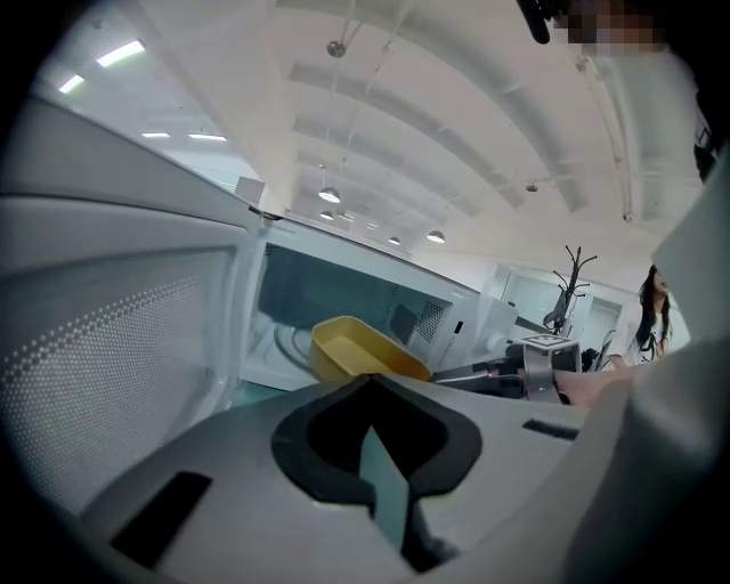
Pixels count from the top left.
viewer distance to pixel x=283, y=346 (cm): 29.0
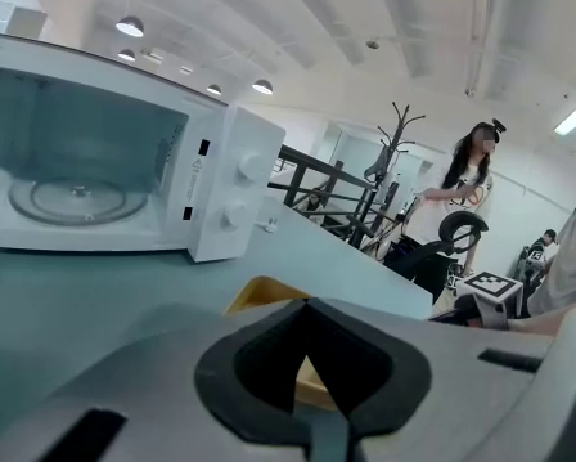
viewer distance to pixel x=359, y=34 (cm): 225.6
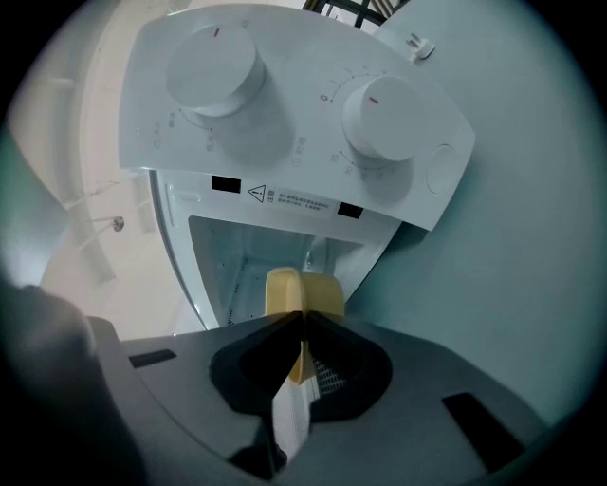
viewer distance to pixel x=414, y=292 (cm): 12.4
